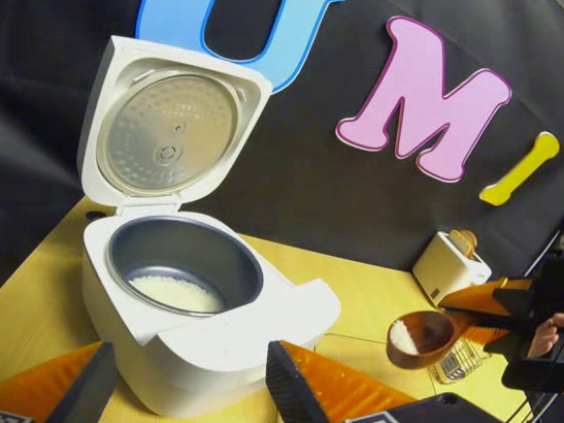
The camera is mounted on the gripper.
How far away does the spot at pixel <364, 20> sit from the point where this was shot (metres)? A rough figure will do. 0.46
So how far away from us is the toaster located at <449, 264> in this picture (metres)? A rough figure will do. 0.81
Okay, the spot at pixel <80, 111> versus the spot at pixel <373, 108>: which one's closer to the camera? spot at pixel <80, 111>
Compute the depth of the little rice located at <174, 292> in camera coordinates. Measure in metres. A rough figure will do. 0.47
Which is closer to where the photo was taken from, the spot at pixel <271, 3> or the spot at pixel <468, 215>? spot at pixel <271, 3>
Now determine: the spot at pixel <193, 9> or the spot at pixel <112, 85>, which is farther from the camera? spot at pixel <193, 9>
